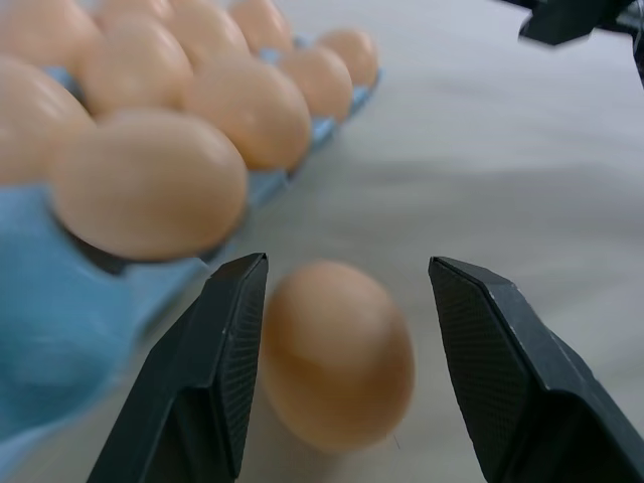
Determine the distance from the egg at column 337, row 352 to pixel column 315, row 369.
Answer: 0.006 m.
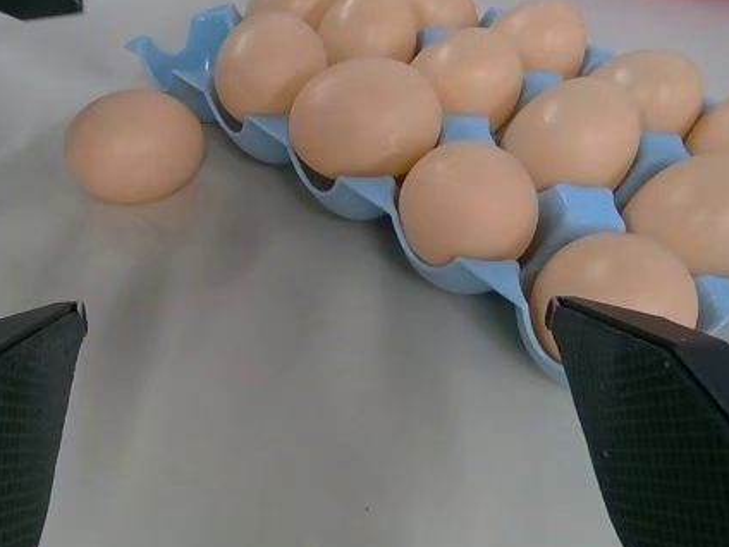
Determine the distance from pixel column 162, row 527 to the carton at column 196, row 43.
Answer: 0.218 m.
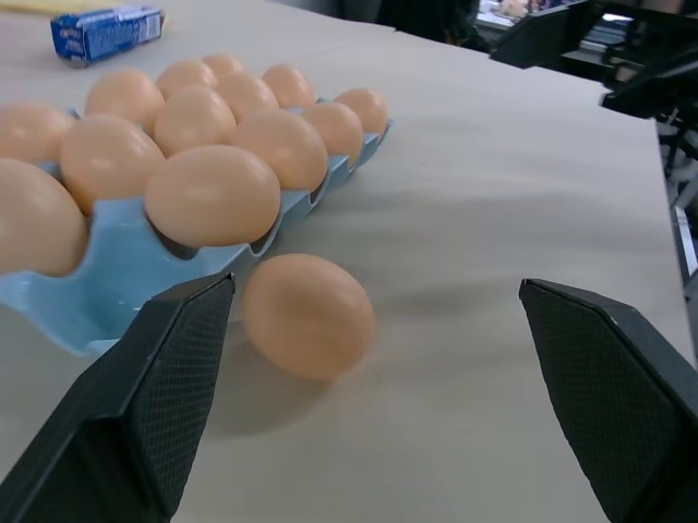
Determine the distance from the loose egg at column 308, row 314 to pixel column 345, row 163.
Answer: 0.114 m.
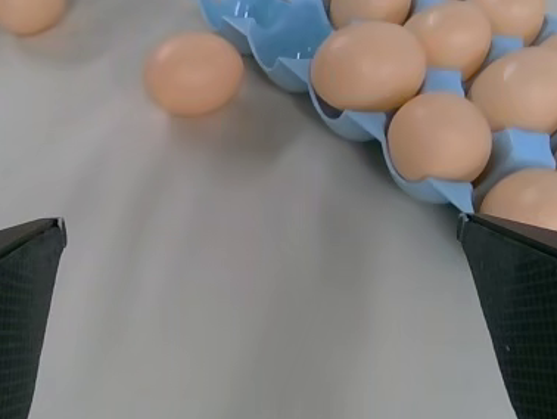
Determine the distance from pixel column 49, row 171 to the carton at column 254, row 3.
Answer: 0.158 m.
